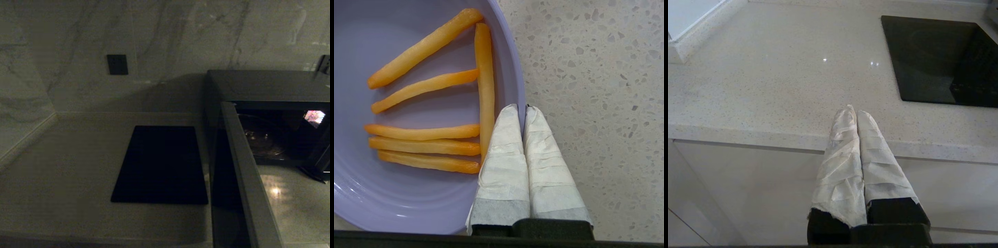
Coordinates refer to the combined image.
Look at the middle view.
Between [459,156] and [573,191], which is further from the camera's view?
[459,156]

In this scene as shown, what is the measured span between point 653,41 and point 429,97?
15.5cm

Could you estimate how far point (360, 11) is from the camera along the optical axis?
0.16m

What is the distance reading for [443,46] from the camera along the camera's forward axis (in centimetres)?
15.4

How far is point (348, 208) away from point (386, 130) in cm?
7.0

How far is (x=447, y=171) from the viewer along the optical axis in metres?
0.18

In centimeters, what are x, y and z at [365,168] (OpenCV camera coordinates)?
(-11.4, 3.8, 18.6)

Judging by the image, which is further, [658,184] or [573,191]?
[658,184]

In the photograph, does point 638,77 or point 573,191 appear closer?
point 573,191

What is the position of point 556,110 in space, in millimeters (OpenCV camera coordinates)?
(41, -9, 157)

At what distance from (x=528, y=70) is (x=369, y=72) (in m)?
0.12

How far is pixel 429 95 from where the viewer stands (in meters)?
0.17

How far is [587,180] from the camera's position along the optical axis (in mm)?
168

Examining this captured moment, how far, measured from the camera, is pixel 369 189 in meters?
0.18

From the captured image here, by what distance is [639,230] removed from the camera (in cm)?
17.3

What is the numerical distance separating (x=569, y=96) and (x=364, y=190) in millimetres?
179

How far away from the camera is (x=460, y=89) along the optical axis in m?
0.16

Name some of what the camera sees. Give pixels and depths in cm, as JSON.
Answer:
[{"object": "speckled counter", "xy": [621, 103], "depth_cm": 14.9}]
